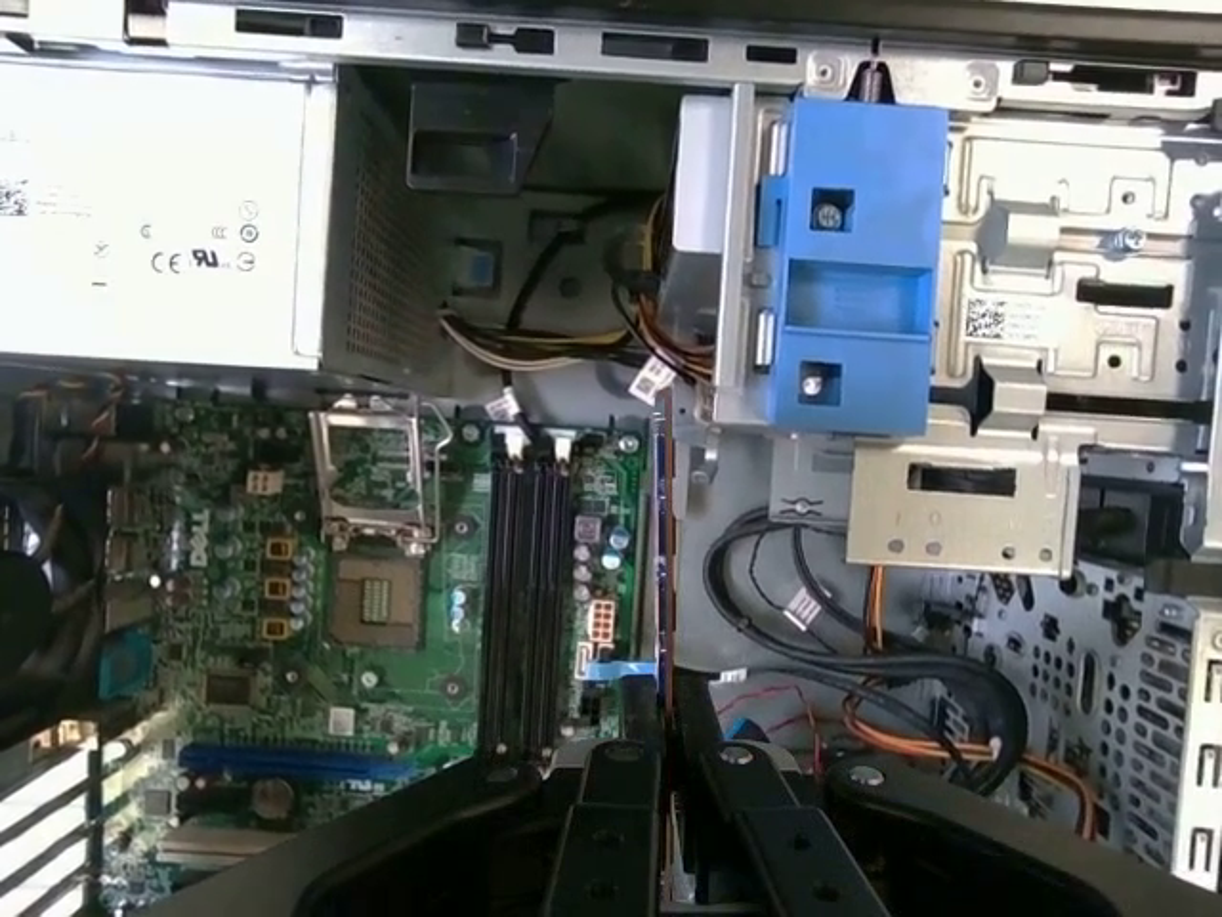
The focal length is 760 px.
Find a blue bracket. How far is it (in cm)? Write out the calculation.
Pixel: (848, 270)
Endpoints: (836, 433), (856, 103)
Apparent size = √((856 - 836)² + (433 - 103)²) = 331 px
True size ≈ 8.1 cm
Distance = focal length · true size / apparent size = 760 · 8.1 / 331 = 18.6 cm
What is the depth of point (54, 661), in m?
0.28
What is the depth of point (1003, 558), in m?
0.20
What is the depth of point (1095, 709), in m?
0.25
